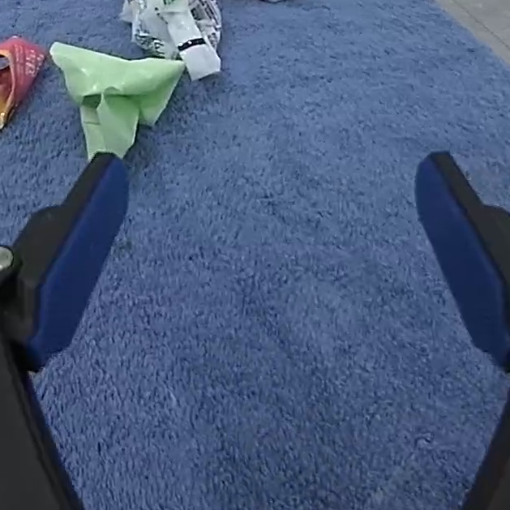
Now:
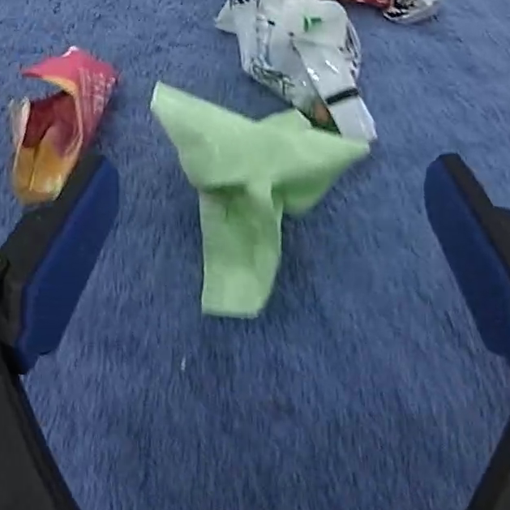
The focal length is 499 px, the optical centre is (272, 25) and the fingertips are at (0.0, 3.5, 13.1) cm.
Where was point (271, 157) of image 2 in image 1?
[121, 75]
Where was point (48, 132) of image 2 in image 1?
out of view
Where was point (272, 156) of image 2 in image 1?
[122, 74]
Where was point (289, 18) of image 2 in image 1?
out of view
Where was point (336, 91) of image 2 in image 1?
[185, 41]
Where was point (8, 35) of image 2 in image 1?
out of view
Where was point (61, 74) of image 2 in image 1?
[1, 48]
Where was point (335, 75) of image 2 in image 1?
[186, 31]
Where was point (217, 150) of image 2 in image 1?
[88, 75]
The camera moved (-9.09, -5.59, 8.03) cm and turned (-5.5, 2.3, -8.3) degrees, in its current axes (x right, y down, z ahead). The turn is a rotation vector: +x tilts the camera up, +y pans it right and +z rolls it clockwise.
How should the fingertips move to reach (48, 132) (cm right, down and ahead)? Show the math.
Match in image 1: out of view, so can't triangulate
Estimated depth ≈ 18.1 cm
Right of the camera ≈ -8.9 cm
Down from the camera ≈ 4.3 cm
Offset = (right, down, depth) − fingertips = (-8.9, 4.3, 18.1) − (0.0, 3.5, 13.1) = (-8.9, 0.8, 5.0) cm
Is that point where the fingertips would close? no
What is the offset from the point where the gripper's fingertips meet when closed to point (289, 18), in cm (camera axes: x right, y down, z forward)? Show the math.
Match in image 1: out of view, so can't triangulate
Estimated depth ≈ 23.0 cm
Right of the camera = (x − centre x) × depth ÷ focal length = (289 − 272) × 23.0 ÷ 499 = 0.8 cm
Down from the camera = (y − centre y) × depth ÷ focal length = (18 − 25) × 23.0 ÷ 499 = -0.3 cm
Offset = (right, down, depth) − fingertips = (0.8, -0.3, 23.0) − (0.0, 3.5, 13.1) = (0.8, -3.8, 9.9) cm
Is that point where the fingertips would close? no
